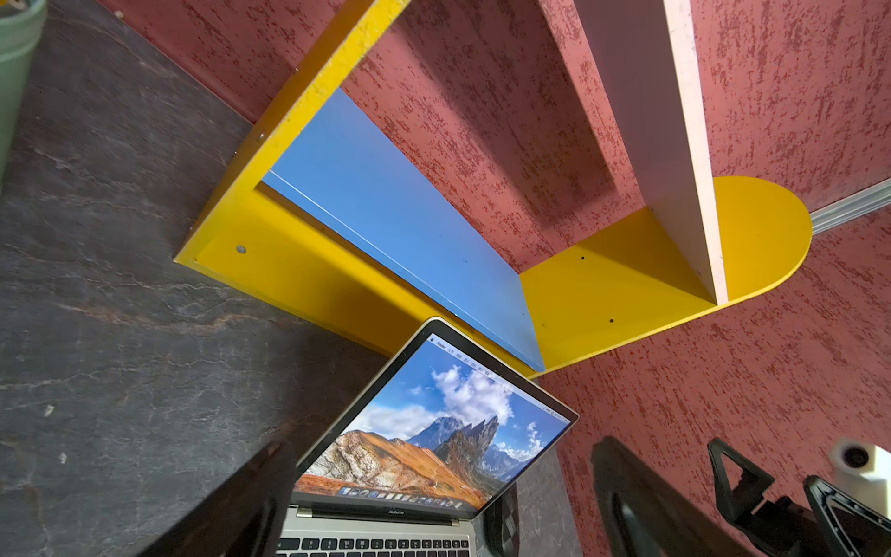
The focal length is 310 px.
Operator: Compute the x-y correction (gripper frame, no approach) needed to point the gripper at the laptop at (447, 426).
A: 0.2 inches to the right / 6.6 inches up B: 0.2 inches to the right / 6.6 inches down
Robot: B
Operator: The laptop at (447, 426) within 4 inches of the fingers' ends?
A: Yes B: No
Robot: B
